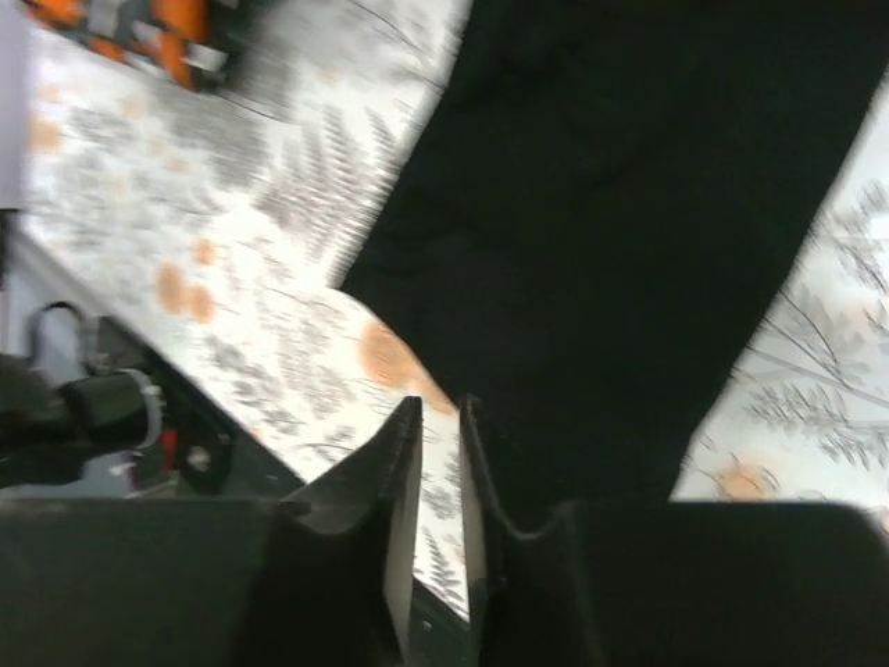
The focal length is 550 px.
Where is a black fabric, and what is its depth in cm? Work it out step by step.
Pixel: (578, 253)
Edges: (425, 130), (774, 294)
Apparent span = sqrt((774 - 425)^2 + (294 - 130)^2) = 386 px
Real span ≈ 17.2 cm
Depth = focal length * real span / apparent span = 550 * 17.2 / 386 = 24.5 cm
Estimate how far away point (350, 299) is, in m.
0.316
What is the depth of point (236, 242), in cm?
36.6
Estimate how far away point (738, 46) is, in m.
0.194
